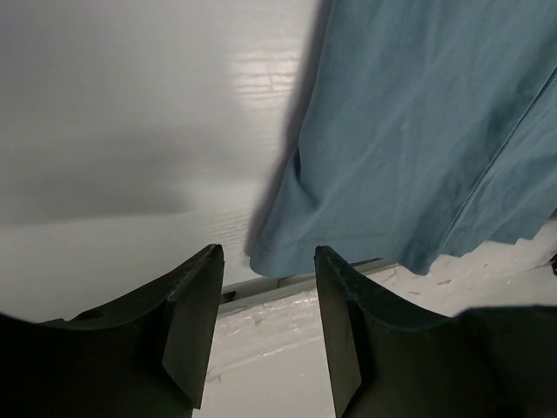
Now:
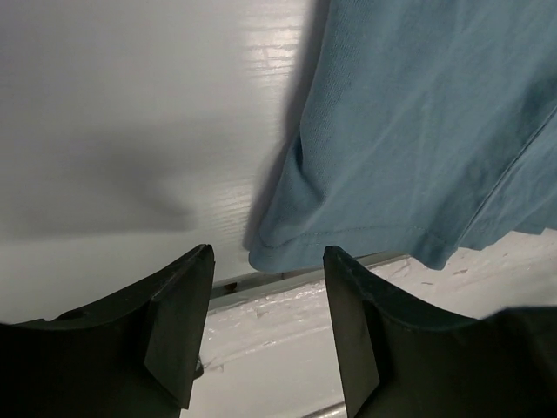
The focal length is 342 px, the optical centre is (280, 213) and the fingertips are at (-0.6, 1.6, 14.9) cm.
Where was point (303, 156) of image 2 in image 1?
[301, 166]
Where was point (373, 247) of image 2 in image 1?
[364, 254]
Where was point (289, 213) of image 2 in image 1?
[288, 219]
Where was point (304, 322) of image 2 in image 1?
[299, 331]
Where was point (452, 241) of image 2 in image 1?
[433, 248]
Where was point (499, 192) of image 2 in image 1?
[472, 202]
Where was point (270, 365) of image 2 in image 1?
[265, 377]
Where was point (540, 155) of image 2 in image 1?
[508, 169]
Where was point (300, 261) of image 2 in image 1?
[297, 266]
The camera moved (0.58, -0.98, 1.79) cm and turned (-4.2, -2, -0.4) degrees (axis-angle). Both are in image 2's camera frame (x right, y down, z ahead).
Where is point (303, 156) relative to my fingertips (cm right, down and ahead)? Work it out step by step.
Same point in image 1: (301, 166)
Lens distortion: small
With the camera's turn undone = (301, 166) rotated by (4.2, 2, 0.4) degrees = (314, 140)
Shift in y = 140 - 156 = -16 px
Pixels from centre = 140 - 213 = -73 px
Depth = (focal length * move down - pixels from centre * move ahead) / shift = (342 * (-0.98) - (-73) * 1.79) / (-16) = (-335.16 - (-130.67)) / (-16) = -204.49 / (-16) = 12.8 cm
Right of the camera = (x - centre x) * depth / focal length = (303 - 280) * 12.8 / 342 = 0.9 cm
Down from the camera = (y - centre y) * depth / focal length = (156 - 213) * 12.8 / 342 = -2.1 cm
Offset = (right, down, depth) - fingertips = (0.9, -2.1, 12.8) - (-0.6, 1.6, 14.9) = (1.5, -3.7, -2.1) cm
Is that point where the fingertips would close? no
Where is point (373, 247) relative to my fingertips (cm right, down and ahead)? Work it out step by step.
Same point in image 1: (364, 254)
Lens distortion: small, but the point shifts too little to triangulate reliably
Estimated depth ≈ 21.1 cm
Right of the camera = (x - centre x) * depth / focal length = (373 - 280) * 21.1 / 342 = 5.7 cm
Down from the camera = (y - centre y) * depth / focal length = (247 - 213) * 21.1 / 342 = 2.1 cm
Offset = (right, down, depth) - fingertips = (5.7, 2.1, 21.1) - (-0.6, 1.6, 14.9) = (6.3, 0.5, 6.2) cm
Is that point where the fingertips would close? no
